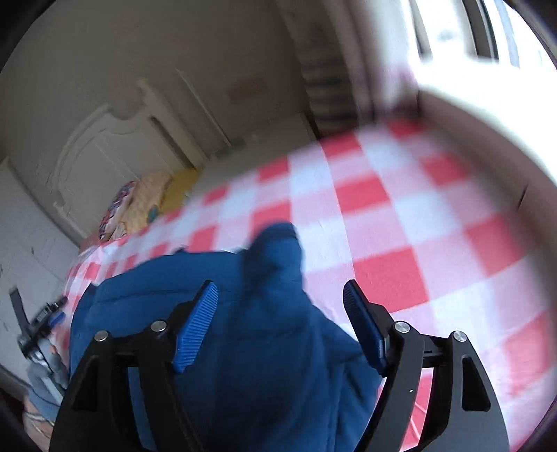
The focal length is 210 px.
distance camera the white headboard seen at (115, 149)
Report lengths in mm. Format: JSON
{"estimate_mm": 893}
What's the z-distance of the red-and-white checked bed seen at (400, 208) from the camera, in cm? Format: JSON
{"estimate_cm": 19.6}
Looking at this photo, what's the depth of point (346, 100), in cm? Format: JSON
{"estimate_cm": 54.8}
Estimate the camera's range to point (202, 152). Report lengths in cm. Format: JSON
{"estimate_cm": 100.4}
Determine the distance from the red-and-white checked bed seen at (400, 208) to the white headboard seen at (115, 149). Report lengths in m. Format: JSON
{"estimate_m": 1.351}
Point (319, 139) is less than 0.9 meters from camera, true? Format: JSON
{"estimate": true}
